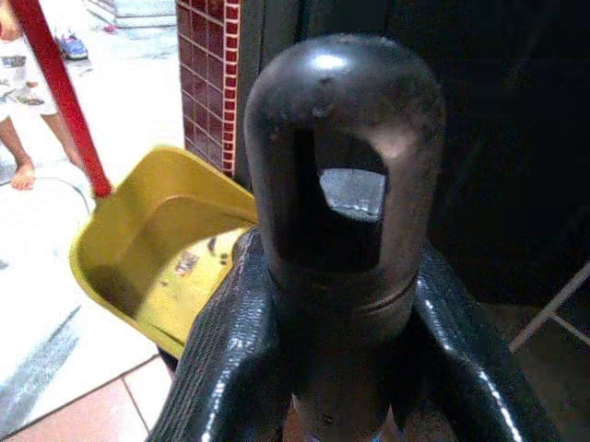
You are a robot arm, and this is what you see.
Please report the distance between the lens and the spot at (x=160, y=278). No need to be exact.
roughly 0.54 m
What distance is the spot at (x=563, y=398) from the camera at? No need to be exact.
roughly 0.87 m
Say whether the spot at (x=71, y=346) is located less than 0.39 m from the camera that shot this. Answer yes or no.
no
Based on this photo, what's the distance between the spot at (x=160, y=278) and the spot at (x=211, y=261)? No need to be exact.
roughly 0.07 m
